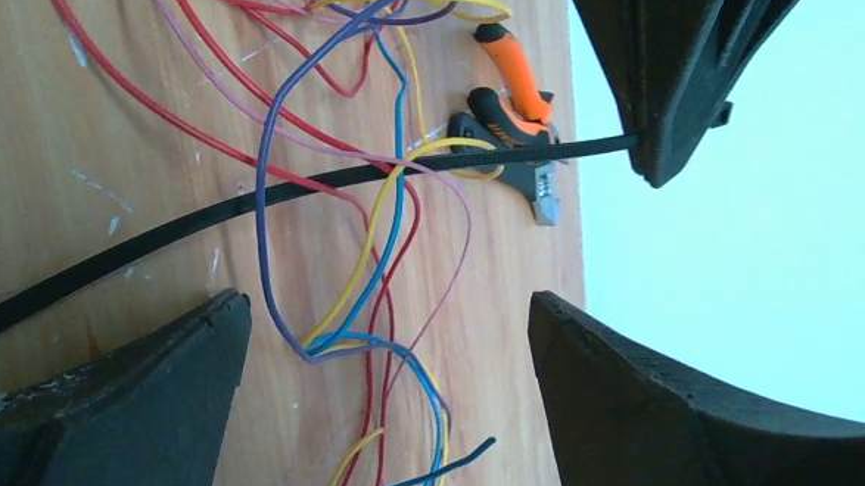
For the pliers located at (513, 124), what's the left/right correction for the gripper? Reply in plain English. Taken left-right from the claw, the pliers located at (513, 124) is located 7.5 cm to the right.
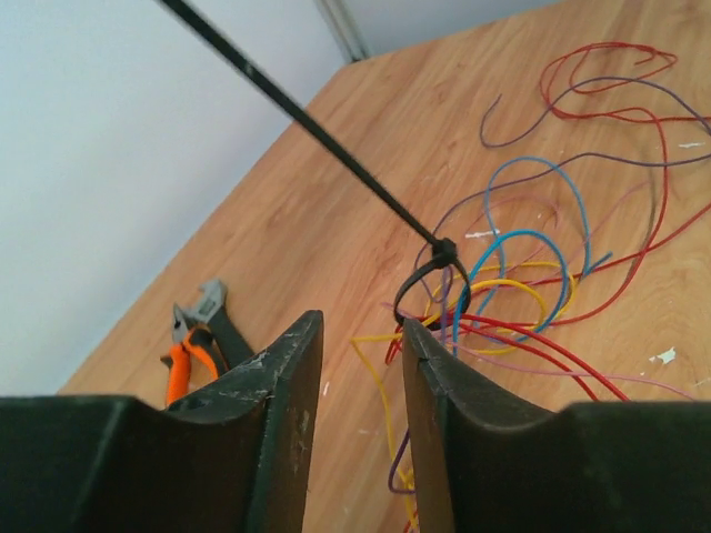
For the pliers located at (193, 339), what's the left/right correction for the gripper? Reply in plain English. Taken left-right from the claw, the pliers located at (193, 339) is located 14.7 cm to the left.
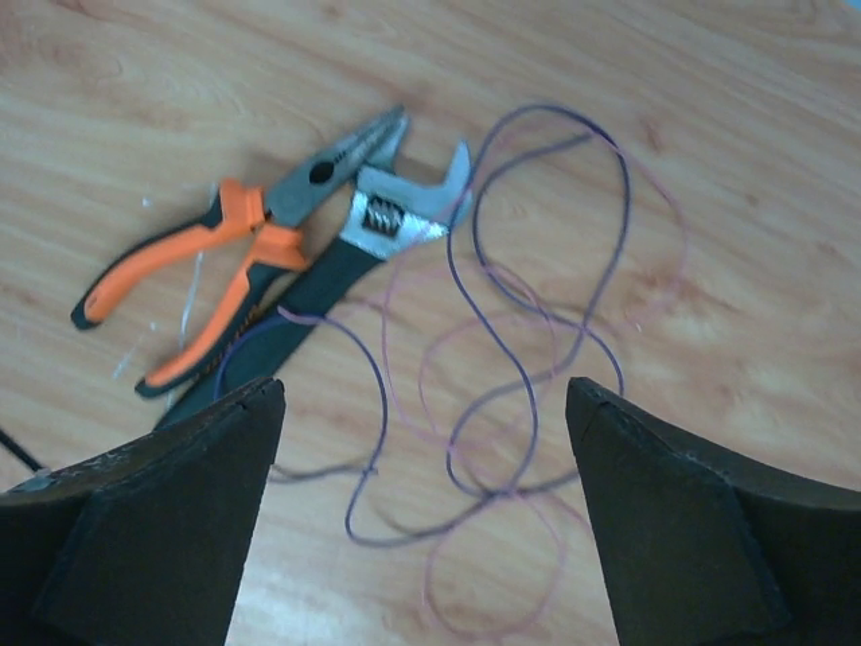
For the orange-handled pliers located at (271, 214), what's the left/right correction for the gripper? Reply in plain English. Taken left-right from the claw, the orange-handled pliers located at (271, 214) is located 5.7 cm to the left.
